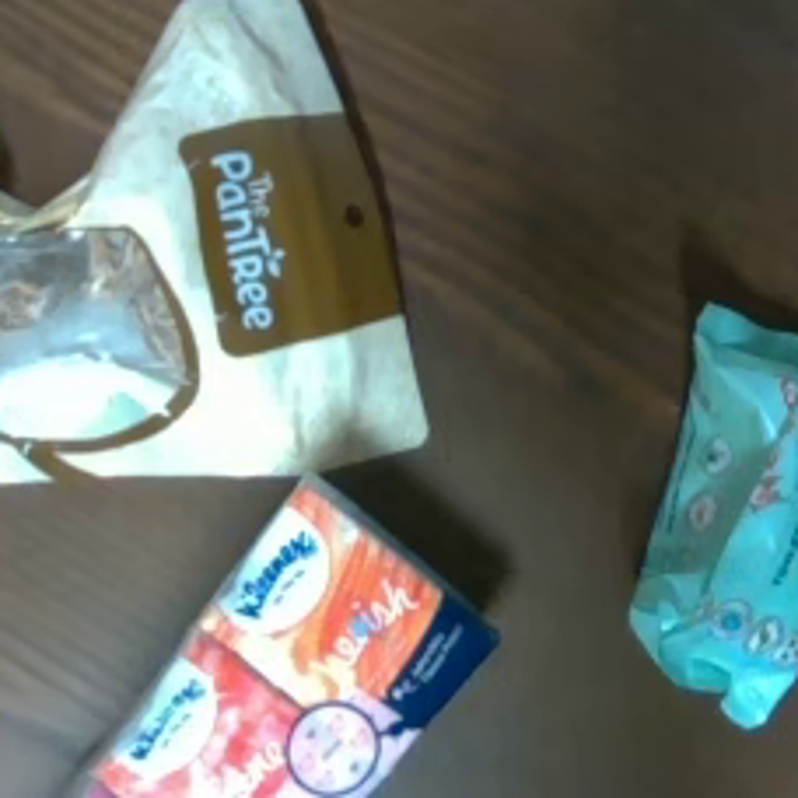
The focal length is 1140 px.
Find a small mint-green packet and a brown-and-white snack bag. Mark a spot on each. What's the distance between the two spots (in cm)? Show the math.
Small mint-green packet: pixel (764, 491), depth ≈ 34.0 cm
Brown-and-white snack bag: pixel (141, 327), depth ≈ 36.1 cm
Gap across the image ≈ 19.8 cm
Depth gap = 36.1 - 34.0 = 2.1 cm
Total distance = √(gap across the image² + depth gap²) = √(19.8² + 2.1²) = 19.9 cm
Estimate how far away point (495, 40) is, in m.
0.399
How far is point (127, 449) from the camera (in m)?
0.380
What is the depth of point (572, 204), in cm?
39.5
